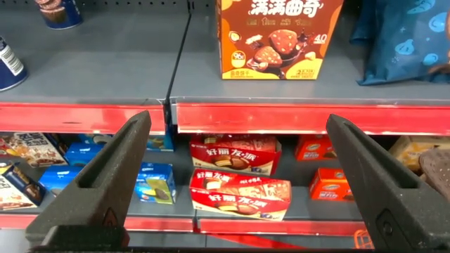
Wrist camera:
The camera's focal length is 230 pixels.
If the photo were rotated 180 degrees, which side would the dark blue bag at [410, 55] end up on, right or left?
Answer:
Left
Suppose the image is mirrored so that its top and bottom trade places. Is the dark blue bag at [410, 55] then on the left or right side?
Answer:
Right
